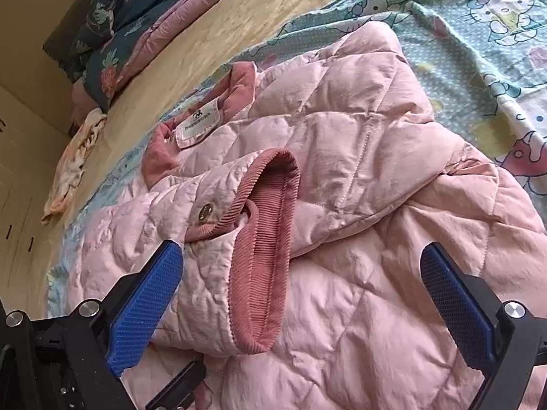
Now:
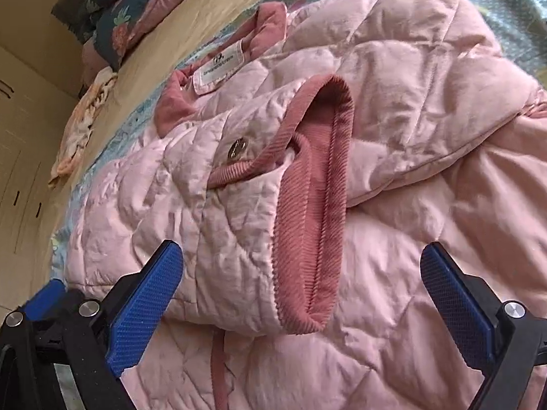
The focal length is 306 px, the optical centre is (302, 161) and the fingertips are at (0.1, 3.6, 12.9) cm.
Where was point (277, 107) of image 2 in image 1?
[233, 180]
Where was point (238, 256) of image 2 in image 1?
[205, 296]
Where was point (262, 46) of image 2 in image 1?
[233, 108]
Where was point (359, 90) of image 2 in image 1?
[305, 159]
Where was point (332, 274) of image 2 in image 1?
[277, 310]
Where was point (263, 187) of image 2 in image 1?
[221, 245]
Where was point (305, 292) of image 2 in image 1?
[252, 323]
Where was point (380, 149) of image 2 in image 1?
[319, 209]
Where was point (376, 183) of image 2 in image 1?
[315, 238]
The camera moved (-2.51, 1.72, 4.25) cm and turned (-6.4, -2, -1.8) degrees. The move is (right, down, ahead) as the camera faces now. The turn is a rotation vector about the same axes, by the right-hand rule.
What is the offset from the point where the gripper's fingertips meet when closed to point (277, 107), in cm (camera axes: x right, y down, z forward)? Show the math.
In image 1: (233, 180)
Lens distortion: small
With the camera's turn undone = (233, 180) rotated by (6.4, 2, 1.8) degrees = (244, 144)
Parallax in y = 144 - 107 = 37 px
Pixels from centre = 144 - 161 = -17 px
Depth = (focal length · move down - pixels from centre · move ahead) / parallax = (306 · 1.72 - (-17) · 4.25) / 37 = (526.32 - (-72.25)) / 37 = 598.57 / 37 = 16.2 cm
Right of the camera = (x - centre x) · depth / focal length = (277 - 302) · 16.2 / 306 = -1.3 cm
Down from the camera = (y - centre y) · depth / focal length = (107 - 161) · 16.2 / 306 = -2.9 cm
From the fingertips = (right, down, depth) - fingertips = (-1.3, -2.9, 16.2) - (0.1, 3.6, 12.9) = (-1.4, -6.5, 3.3) cm
Between the fingers? no
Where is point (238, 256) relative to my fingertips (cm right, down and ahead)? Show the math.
In image 1: (205, 296)
Lens distortion: too large to triangulate
Estimated depth ≈ 13.2 cm
Right of the camera ≈ -2.9 cm
Down from the camera ≈ 4.3 cm
From the fingertips = (right, down, depth) - fingertips = (-2.9, 4.3, 13.2) - (0.1, 3.6, 12.9) = (-3.0, 0.7, 0.3) cm
Between the fingers? maybe
